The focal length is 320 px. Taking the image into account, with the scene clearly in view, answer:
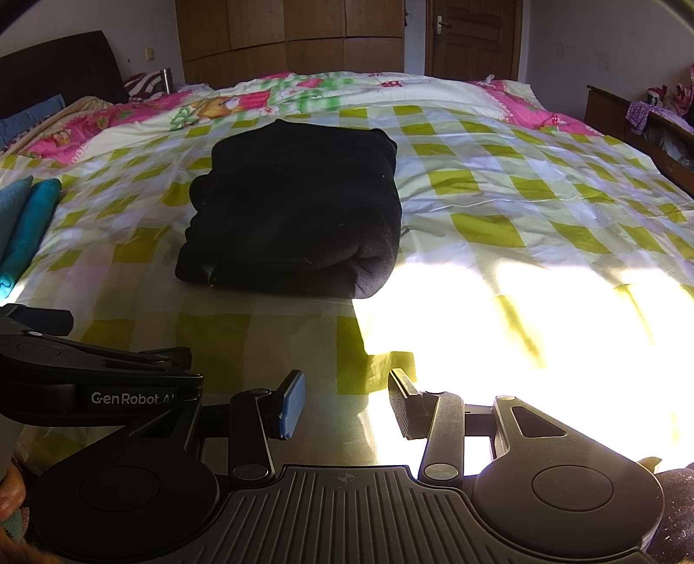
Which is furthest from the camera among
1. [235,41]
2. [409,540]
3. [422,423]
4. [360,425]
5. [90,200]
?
[235,41]

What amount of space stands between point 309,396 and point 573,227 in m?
0.305

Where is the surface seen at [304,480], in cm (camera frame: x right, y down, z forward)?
(-0.8, 3.5, 5.5)

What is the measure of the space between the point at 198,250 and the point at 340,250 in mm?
96

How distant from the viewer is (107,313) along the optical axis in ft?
0.693

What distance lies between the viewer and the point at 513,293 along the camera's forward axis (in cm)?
20.6

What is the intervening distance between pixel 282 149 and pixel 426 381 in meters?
0.250

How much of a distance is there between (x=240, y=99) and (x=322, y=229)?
0.691 m

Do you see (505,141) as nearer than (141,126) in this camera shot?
Yes

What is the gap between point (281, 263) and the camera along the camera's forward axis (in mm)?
208

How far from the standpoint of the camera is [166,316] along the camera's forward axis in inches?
8.12

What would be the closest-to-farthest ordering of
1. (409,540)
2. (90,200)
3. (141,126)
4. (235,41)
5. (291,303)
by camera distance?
(409,540) → (291,303) → (90,200) → (141,126) → (235,41)

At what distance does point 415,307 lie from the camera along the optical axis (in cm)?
20.8

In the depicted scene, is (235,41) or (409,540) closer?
(409,540)

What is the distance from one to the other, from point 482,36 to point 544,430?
10.528 ft

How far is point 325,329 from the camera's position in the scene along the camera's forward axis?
0.200 meters

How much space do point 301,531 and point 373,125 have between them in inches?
23.79

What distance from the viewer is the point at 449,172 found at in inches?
14.19

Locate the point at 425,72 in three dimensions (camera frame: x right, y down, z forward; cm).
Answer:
(67.3, -198.2, 226.6)

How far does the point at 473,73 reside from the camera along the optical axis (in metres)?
2.231

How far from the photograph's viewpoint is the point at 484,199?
12.18 inches

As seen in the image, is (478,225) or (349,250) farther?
(478,225)

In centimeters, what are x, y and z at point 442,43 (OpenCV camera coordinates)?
(80.3, -219.8, 205.0)
